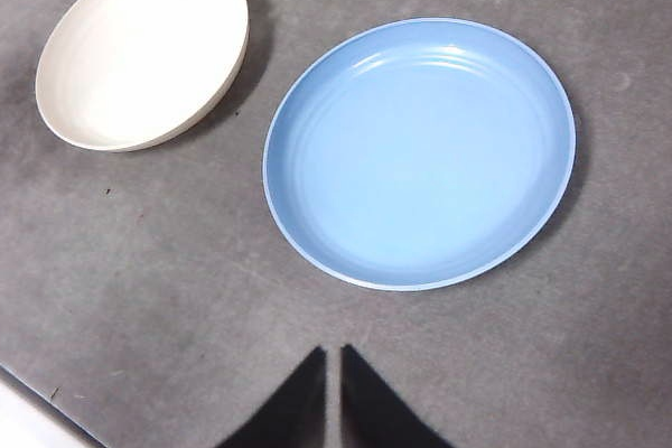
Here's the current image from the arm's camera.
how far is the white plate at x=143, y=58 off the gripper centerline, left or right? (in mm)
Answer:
165 mm left
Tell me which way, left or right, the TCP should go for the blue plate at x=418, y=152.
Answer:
right
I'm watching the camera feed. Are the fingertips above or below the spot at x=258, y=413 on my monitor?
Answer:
above
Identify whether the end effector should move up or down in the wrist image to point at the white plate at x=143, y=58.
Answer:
up
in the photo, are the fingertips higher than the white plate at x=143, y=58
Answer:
no
